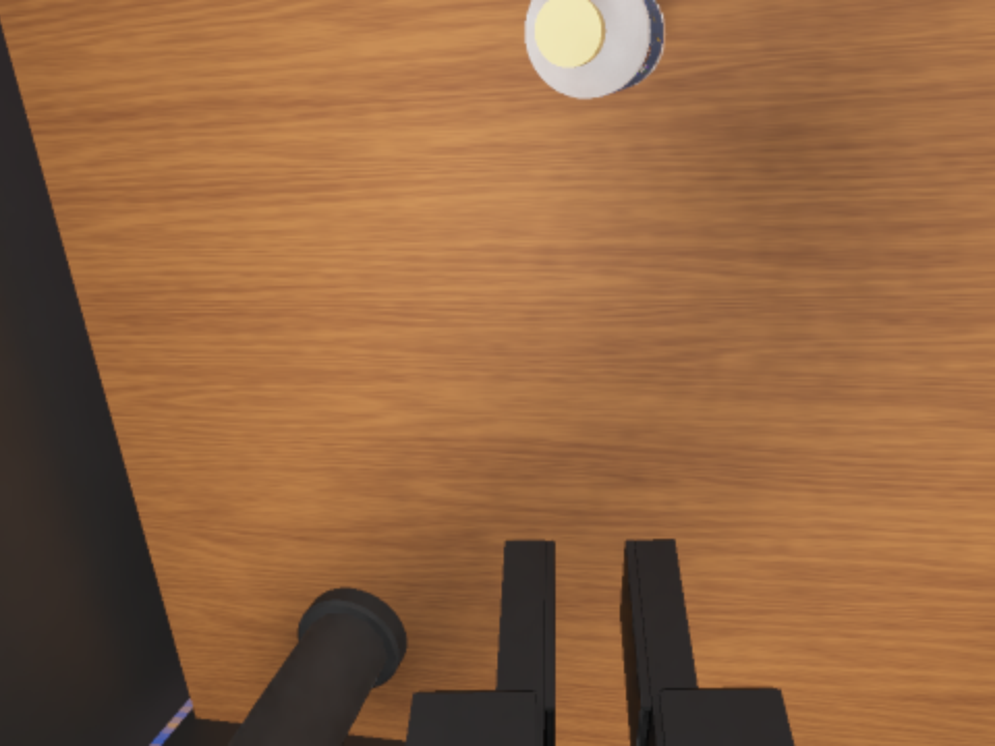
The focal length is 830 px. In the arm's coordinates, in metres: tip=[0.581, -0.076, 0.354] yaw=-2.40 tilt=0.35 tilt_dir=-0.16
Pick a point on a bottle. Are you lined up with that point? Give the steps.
Bottle: at (593, 44)
Going straight down, the gripper lands at: (705, 193)
Error right in the picture ≈ -0.048 m
Error up in the picture ≈ 0.085 m
Picture right, in the arm's axes = (cos(yaw), sin(yaw)) = (cos(-2.40), sin(-2.40)) = (-0.737, -0.675)
Picture up, in the arm's axes = (-sin(yaw), cos(yaw)) = (0.675, -0.737)
Move = error right × picture right + error up × picture up = -0.048 × (-0.737, -0.675) + 0.085 × (0.675, -0.737) = (0.093, -0.030) m
Target = tip + move = (0.581, -0.076) + (0.093, -0.030) = (0.674, -0.106) m
Length of the move = √(0.093² + (-0.030)²) = 0.098 m
Lined up (within 0.02 m)? 0.098 ≥ 0.02, so no
